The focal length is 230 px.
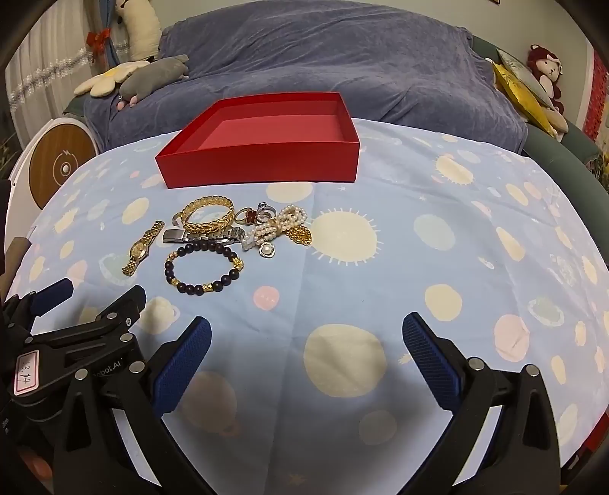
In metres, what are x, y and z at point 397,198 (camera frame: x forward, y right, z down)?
(0.238, 0.101, -0.054)

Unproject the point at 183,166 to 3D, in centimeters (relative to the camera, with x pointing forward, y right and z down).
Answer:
(23.9, -14.3, -9.5)

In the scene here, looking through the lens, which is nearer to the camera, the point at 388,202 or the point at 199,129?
the point at 388,202

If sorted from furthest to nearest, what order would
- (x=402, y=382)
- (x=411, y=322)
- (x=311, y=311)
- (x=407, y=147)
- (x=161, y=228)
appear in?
(x=407, y=147) > (x=161, y=228) > (x=311, y=311) > (x=402, y=382) > (x=411, y=322)

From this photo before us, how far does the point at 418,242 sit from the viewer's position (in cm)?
19.9

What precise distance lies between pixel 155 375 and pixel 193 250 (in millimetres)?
153

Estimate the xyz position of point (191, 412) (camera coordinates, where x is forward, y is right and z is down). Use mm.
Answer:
(109, -72, 105)

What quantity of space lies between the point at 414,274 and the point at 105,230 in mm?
351

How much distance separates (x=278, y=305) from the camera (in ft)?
0.534

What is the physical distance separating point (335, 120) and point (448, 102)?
687 millimetres

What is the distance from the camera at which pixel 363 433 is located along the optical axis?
10.3 centimetres

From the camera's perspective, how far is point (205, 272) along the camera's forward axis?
0.595ft

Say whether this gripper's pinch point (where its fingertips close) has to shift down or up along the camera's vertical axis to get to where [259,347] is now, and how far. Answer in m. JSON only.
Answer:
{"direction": "down", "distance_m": 0.029}

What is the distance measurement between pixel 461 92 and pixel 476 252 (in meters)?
1.049

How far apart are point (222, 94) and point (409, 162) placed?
80.1 centimetres

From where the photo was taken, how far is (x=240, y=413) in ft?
0.368

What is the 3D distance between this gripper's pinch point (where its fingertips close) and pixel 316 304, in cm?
3.5

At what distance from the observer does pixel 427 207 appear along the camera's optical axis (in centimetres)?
22.9

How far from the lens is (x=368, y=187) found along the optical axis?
0.250m

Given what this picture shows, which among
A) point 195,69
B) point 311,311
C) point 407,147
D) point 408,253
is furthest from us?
point 195,69

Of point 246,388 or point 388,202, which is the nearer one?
point 246,388

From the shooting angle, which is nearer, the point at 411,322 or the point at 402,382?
the point at 411,322

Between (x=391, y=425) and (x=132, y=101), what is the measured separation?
4.484ft

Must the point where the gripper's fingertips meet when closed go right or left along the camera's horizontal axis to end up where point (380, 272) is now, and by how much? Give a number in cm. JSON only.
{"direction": "right", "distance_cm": 5.9}

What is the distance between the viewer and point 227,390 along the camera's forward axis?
12.1 centimetres

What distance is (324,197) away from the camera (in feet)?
0.786

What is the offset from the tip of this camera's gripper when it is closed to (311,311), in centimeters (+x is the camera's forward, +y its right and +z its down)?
(3.0, 0.4, 0.8)
